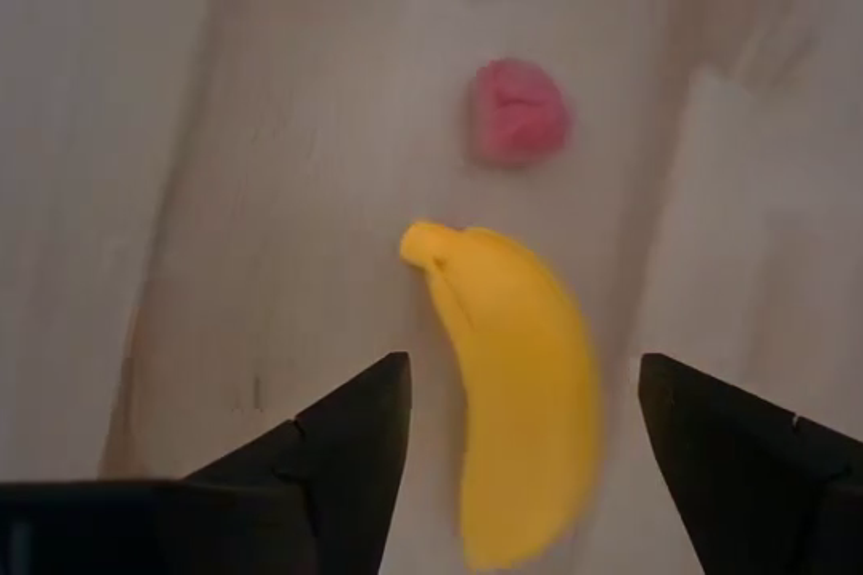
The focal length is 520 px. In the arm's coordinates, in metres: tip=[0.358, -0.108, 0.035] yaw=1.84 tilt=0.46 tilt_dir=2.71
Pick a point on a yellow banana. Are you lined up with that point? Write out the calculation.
Yellow banana: pixel (515, 384)
Spot straight below the gripper: (491, 367)
Offset right in the picture ~ 0.006 m
Offset up in the picture ~ -0.004 m
Picture right, in the arm's axes = (cos(yaw), sin(yaw)) = (cos(1.84), sin(1.84)) = (-0.266, 0.964)
Picture up, in the arm's axes = (-sin(yaw), cos(yaw)) = (-0.964, -0.266)
Move = offset right * picture right + offset up * picture up = 0.006 * (-0.266, 0.964) + (-0.004) * (-0.964, -0.266) = (0.002, 0.007) m
Goal = tip + move = (0.358, -0.108) + (0.002, 0.007) = (0.360, -0.101) m
Distance to move = sqrt(0.002**2 + 0.007**2) = 0.007 m
Lined up (within 0.02 m)? 0.007 < 0.02, so yes
